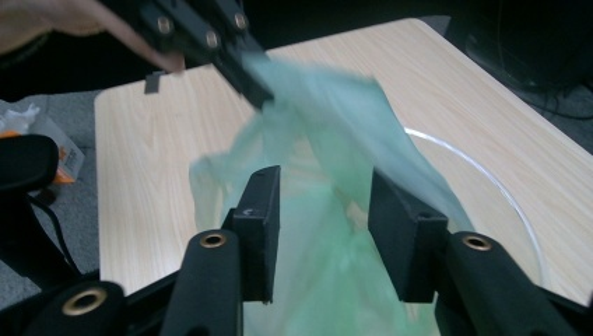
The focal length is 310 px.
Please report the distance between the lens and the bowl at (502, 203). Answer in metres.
0.36 metres
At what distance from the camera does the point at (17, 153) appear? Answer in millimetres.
368 millimetres
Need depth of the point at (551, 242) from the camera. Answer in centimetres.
33 centimetres
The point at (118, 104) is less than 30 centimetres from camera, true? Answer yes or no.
no
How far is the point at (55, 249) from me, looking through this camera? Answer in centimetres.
49 centimetres
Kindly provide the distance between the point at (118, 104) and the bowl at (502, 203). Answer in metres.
0.54 metres
